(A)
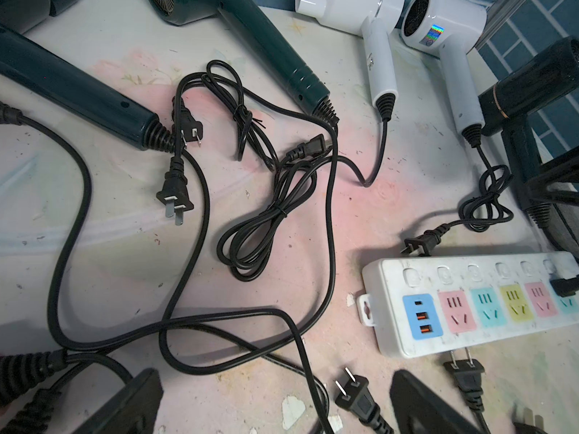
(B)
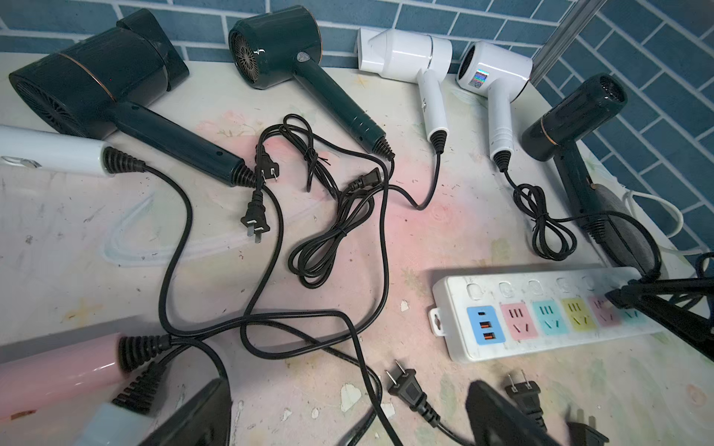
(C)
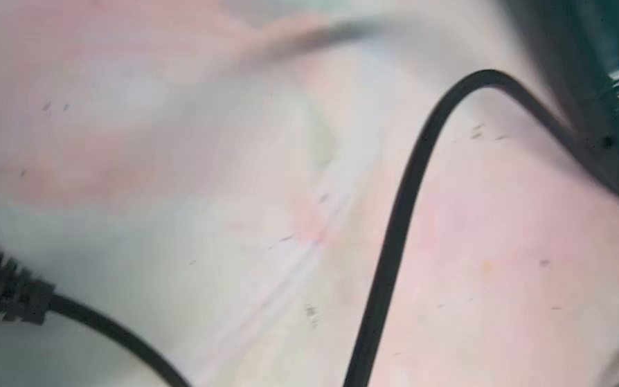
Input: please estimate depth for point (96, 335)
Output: around 13.2 centimeters
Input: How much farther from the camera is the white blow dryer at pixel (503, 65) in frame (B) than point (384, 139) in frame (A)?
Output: 11.8 centimeters
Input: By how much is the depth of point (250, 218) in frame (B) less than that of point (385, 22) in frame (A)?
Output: 12.3 centimeters
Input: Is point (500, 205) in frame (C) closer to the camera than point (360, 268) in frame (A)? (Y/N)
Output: Y
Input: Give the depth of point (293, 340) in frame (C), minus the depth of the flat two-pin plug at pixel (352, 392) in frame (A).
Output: -2.8 centimeters
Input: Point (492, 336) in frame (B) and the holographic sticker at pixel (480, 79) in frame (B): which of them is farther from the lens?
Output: the holographic sticker at pixel (480, 79) in frame (B)
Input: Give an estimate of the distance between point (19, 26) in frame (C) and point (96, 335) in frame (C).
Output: around 8.5 centimeters
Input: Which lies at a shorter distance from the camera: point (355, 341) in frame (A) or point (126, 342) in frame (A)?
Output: point (126, 342) in frame (A)
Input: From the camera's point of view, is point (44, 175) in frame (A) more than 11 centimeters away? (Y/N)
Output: Y
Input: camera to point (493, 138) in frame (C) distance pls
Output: around 20.3 centimeters
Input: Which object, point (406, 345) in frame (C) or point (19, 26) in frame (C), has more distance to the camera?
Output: point (406, 345) in frame (C)
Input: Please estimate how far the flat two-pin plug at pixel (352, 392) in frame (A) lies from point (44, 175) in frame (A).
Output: around 28.2 centimeters
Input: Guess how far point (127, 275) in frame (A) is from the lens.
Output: around 17.1 centimeters
